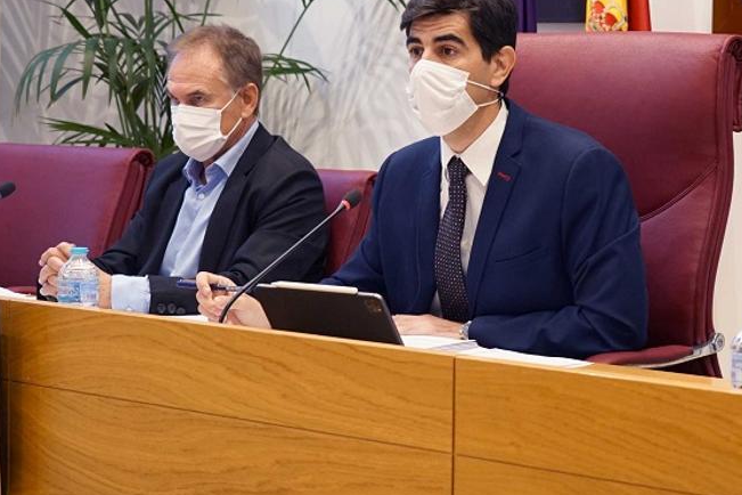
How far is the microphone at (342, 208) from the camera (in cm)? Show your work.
Opposite edges: (219, 316), (362, 189)
Real size across the view ≈ 31.5 cm
Size in the image = √((362 − 219)² + (316 − 189)²) = 191 px
Focal length ≈ 1570 px
Depth = focal length × real size ÷ size in the image = 1570 × 31.5 ÷ 191 = 258.9 cm
